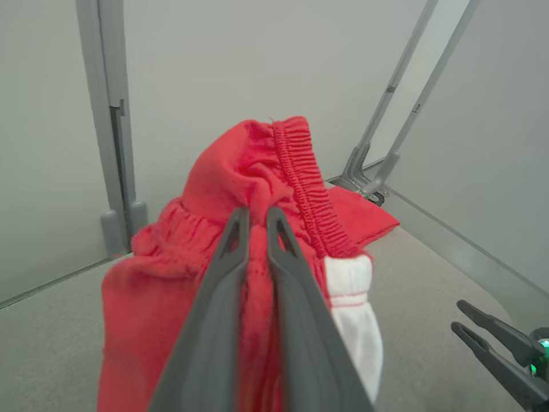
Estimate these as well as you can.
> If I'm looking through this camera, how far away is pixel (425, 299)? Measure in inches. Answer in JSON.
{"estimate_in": 19.0}
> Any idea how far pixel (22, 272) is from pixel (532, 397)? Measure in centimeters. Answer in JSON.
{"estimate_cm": 77.7}
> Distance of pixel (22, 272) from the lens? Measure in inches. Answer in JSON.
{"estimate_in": 20.4}
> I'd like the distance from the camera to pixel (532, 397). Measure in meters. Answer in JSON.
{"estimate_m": 0.259}
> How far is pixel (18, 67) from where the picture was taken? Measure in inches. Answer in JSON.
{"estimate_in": 11.8}
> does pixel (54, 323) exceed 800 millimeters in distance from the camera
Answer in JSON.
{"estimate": false}
